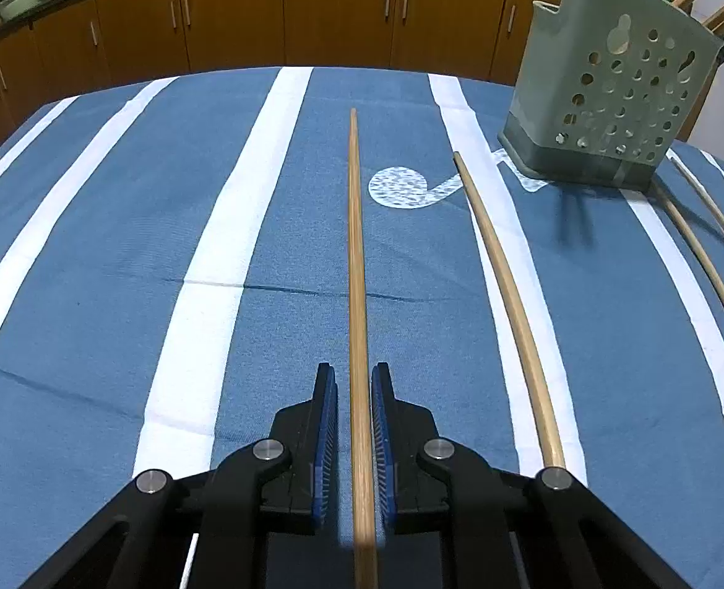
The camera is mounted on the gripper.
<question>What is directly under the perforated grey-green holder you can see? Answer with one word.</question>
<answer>Cloth</answer>
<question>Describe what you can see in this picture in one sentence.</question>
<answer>Thin wooden sticks lie on a blue and white striped cloth in front of my black gripper, with a grey-green perforated holder at the upper right and brown wooden cabinets in the background.</answer>
<question>Based on this photo, what's the distance between point 83,192 and the chopstick @ 358,312 in inches? Just the number.</question>
<answer>7.5</answer>
<question>which is deeper the chopstick @ 358,312 or point 63,142</question>
<answer>point 63,142</answer>
